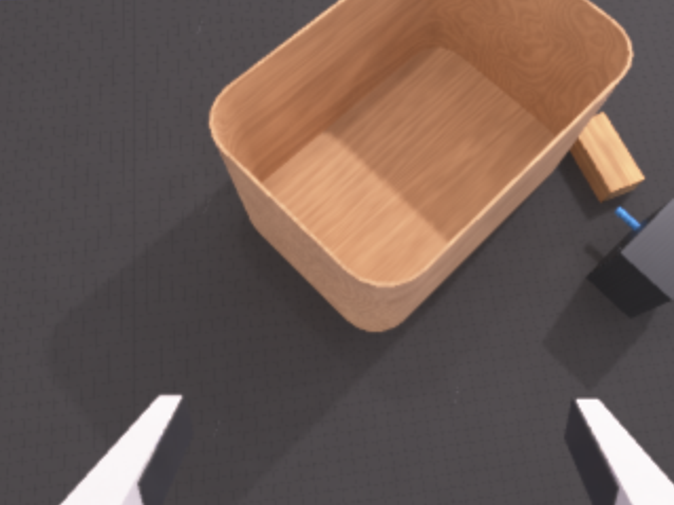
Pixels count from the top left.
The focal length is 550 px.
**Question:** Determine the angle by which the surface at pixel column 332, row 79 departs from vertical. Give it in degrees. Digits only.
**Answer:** 0

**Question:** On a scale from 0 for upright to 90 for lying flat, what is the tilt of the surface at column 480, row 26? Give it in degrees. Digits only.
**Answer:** 0

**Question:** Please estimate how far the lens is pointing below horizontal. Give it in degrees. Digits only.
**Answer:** 71

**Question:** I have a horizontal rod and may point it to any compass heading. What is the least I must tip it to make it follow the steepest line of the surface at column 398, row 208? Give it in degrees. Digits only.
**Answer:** 0

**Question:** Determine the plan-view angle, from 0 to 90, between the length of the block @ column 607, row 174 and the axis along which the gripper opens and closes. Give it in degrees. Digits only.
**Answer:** 66

